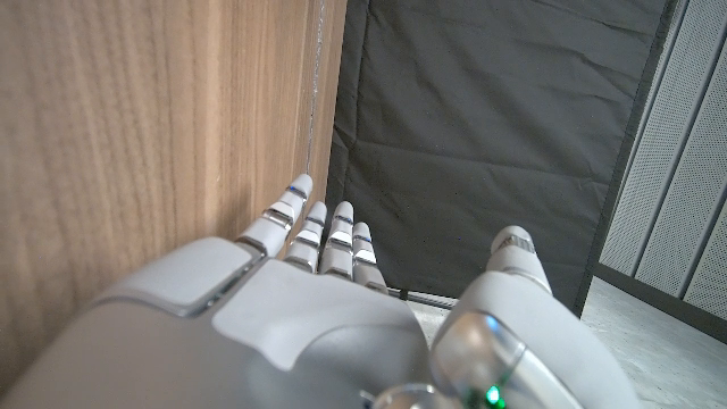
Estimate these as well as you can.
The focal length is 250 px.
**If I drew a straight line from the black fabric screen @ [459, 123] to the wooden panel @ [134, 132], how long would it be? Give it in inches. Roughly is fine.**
27in

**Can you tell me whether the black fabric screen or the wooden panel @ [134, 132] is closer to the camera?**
the wooden panel

